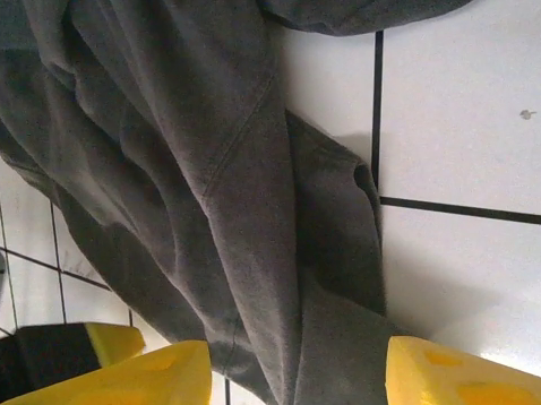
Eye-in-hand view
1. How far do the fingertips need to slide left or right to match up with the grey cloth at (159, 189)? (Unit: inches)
I need to move sideways to line up with the grey cloth at (159, 189), and the move is 3.0 inches to the left.
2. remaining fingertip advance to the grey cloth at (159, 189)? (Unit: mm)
The fingertips would draw even with the grey cloth at (159, 189) after a forward move of 158 millimetres.
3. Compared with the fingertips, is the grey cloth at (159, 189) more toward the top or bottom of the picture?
The grey cloth at (159, 189) is closer to the top edge than the fingertips.
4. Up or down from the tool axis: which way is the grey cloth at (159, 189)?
For pointing at the grey cloth at (159, 189), the required vertical shift in the end effector's frame is down.
